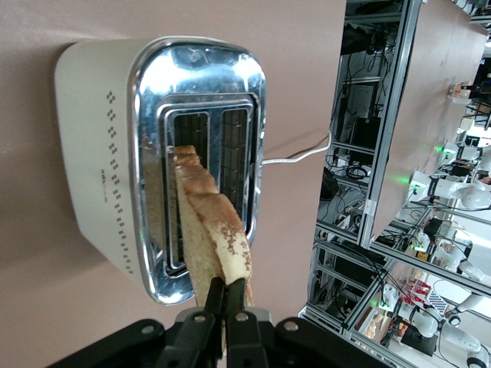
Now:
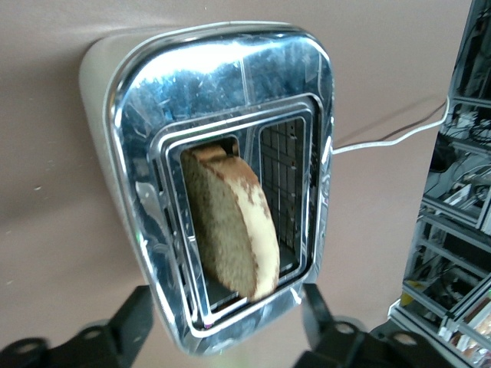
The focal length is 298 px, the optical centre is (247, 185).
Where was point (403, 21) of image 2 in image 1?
[297, 70]
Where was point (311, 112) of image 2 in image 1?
[251, 106]
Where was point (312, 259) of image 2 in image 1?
[249, 224]
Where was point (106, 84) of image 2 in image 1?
[130, 61]
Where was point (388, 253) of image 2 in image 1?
[295, 260]
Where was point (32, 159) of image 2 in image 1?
out of view
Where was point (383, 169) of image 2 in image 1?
[288, 184]
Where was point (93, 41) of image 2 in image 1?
[68, 43]
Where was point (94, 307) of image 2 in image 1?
[27, 305]
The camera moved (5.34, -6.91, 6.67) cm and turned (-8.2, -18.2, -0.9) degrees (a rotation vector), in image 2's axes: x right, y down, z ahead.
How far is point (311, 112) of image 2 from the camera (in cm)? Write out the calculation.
Same point in image 1: (251, 106)
Lens distortion: small
With the camera's turn undone = (251, 106) rotated by (8.2, 18.2, 0.9) degrees = (354, 52)
Parallax in y = 52 - 112 = -60 px
Pixels from centre = 52 - 185 = -133 px
Depth = (focal length * move down - pixels from centre * move ahead) / parallax = (298 * (-6.91) - (-133) * 6.67) / (-60) = (-2059.18 - (-887.11)) / (-60) = -1172.07 / (-60) = 19.5 cm
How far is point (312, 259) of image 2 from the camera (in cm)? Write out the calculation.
Same point in image 1: (249, 224)
Lens distortion: small
With the camera's turn undone = (249, 224) rotated by (8.2, 18.2, 0.9) degrees = (347, 183)
Parallax in y = 183 - 259 = -76 px
Pixels from centre = 183 - 185 = -2 px
Depth = (focal length * move down - pixels from centre * move ahead) / parallax = (298 * (-6.91) - (-2) * 6.67) / (-76) = (-2059.18 - (-13.34)) / (-76) = -2045.84 / (-76) = 26.9 cm
